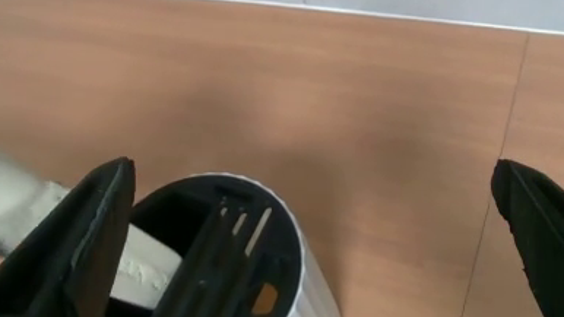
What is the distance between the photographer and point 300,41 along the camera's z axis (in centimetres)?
68.6

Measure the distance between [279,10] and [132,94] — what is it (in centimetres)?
25.6

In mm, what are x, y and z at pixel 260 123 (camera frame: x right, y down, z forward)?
(-28, -45, 616)

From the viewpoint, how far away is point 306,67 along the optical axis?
0.652 m

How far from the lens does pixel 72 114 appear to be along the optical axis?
72.1 centimetres

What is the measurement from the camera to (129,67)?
0.749m

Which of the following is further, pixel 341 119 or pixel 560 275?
pixel 341 119

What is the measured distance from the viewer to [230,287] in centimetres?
30.0

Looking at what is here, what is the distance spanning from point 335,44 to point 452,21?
154 mm

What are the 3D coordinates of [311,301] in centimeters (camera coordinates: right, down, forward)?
(2.0, 9.6, 31.3)

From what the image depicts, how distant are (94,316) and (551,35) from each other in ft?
2.082

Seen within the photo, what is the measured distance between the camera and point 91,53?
0.798m

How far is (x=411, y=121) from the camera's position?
0.559 metres

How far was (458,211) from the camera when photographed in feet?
1.585

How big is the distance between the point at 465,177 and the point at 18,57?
773mm

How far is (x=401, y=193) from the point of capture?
51.1 centimetres

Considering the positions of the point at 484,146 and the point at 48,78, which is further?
the point at 48,78

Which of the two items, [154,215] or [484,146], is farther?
[484,146]

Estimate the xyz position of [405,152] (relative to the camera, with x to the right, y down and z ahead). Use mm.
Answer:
(139, -6, 537)

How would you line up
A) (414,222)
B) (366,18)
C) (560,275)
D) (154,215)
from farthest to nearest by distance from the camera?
(366,18), (414,222), (154,215), (560,275)

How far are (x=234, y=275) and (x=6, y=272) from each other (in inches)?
9.05

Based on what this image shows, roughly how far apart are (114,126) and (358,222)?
1.260ft

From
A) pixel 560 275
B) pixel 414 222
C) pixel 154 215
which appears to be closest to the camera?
pixel 560 275
